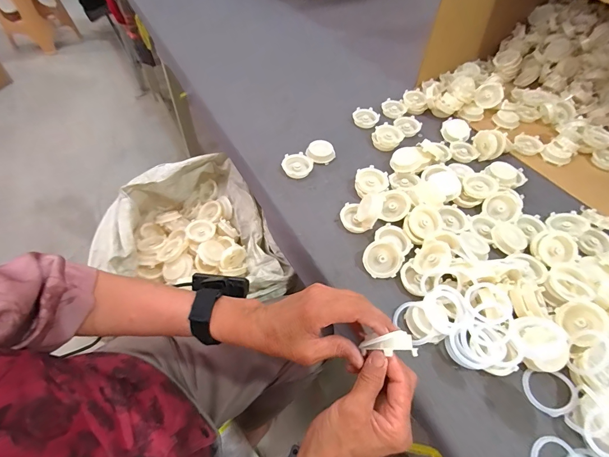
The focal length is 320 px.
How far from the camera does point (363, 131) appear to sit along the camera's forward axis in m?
0.716

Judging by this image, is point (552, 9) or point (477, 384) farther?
point (552, 9)

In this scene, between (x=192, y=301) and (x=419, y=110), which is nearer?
(x=192, y=301)

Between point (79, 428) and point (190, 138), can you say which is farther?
point (190, 138)

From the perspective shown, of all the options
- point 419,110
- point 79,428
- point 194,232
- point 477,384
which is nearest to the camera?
point 79,428

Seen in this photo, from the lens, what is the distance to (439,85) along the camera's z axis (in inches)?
32.20

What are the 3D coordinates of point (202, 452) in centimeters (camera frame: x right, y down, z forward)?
(-12.9, 28.2, 40.0)

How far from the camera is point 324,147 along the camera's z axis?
0.643 m

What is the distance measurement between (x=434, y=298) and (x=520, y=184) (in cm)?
33.5

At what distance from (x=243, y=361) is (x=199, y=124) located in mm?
1365

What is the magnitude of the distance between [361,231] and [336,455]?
1.047ft

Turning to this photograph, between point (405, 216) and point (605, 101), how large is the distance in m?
0.635

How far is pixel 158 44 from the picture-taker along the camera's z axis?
1.088 metres

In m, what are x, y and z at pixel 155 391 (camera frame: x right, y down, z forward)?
(-0.190, 0.206, 0.403)

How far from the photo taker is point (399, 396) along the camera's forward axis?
0.295 m

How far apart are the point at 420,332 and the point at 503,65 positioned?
2.568 ft

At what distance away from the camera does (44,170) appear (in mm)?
1588

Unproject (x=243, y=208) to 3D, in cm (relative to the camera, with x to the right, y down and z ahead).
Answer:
(-14.2, -4.6, 73.9)

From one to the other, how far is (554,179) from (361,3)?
997 millimetres

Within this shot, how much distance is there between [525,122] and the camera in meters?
0.732

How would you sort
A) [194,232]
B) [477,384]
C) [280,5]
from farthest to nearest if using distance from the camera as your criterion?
1. [280,5]
2. [194,232]
3. [477,384]

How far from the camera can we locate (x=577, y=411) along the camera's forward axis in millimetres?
386

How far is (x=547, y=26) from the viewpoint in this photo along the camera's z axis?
33.61 inches
